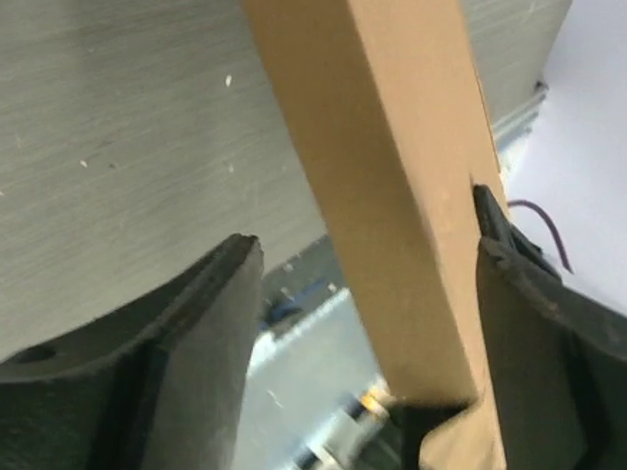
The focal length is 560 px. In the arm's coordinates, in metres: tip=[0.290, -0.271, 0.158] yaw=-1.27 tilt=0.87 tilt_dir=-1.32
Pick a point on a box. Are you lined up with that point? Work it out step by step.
Box: pixel (379, 143)
Going straight down, the gripper lands at: (65, 24)
Gap right in the picture: about 0.022 m
Gap up in the picture: about 0.011 m, ignoring height (the point only appears below the landing spot because of the viewpoint)
Picture right, in the arm's axes = (cos(yaw), sin(yaw)) = (cos(-1.27), sin(-1.27)) = (0.296, -0.955)
Picture up, in the arm's axes = (-sin(yaw), cos(yaw)) = (0.955, 0.296)
Move = gap right * picture right + gap up * picture up = 0.022 * (0.296, -0.955) + 0.011 * (0.955, 0.296) = (0.017, -0.018) m
Target = tip + move = (0.290, -0.271) + (0.017, -0.018) = (0.307, -0.289) m
Length of the move = sqrt(0.017^2 + (-0.018)^2) = 0.025 m
Lined up (within 0.02 m)? 0.025 >= 0.02, so no
